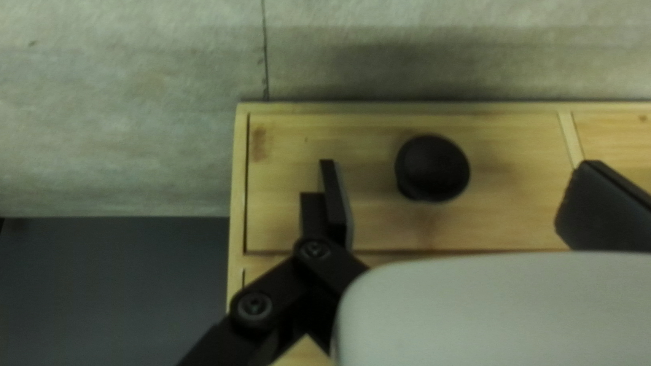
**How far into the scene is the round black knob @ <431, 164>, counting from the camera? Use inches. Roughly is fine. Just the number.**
7

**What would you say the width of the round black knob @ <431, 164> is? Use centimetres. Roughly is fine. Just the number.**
3

